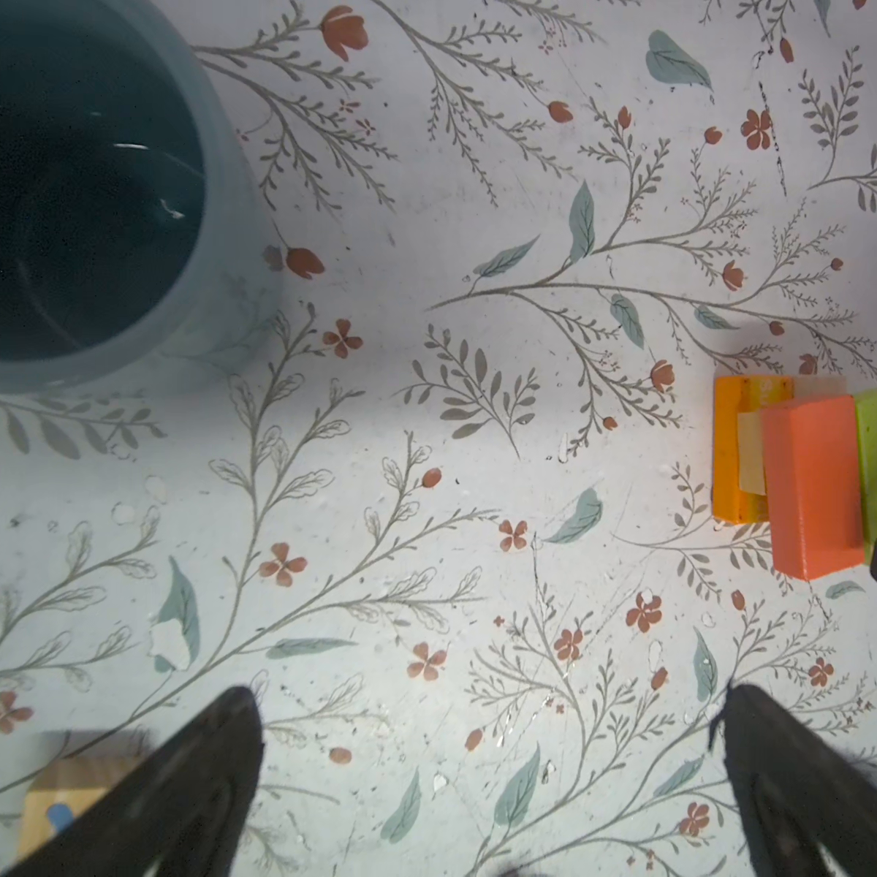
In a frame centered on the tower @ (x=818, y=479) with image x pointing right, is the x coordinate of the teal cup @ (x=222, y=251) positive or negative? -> negative
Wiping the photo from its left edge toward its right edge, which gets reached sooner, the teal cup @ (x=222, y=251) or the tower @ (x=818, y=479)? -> the teal cup
